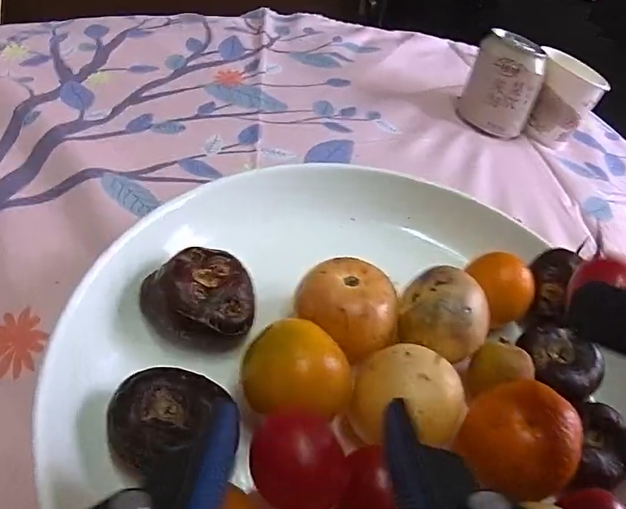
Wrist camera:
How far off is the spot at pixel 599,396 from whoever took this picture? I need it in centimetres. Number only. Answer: 19.3
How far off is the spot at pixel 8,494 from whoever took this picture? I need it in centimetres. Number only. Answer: 12.9
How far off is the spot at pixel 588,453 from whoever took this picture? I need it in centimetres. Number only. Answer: 15.7
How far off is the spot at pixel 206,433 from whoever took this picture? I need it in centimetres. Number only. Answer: 10.2
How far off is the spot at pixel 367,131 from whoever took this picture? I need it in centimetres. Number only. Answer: 35.8
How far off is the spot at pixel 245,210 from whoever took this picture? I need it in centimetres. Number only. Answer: 21.8
